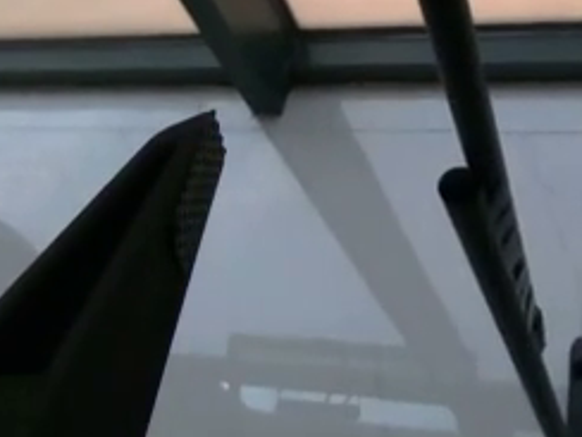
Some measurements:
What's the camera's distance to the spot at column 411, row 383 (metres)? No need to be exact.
0.92 m
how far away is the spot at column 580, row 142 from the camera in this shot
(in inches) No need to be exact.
39 in
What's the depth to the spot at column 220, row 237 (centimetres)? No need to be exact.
110 cm
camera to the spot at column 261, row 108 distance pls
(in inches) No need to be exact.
46 in
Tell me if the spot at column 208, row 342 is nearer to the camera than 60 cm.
nope
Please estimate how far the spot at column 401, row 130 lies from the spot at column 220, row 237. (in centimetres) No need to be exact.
29 cm
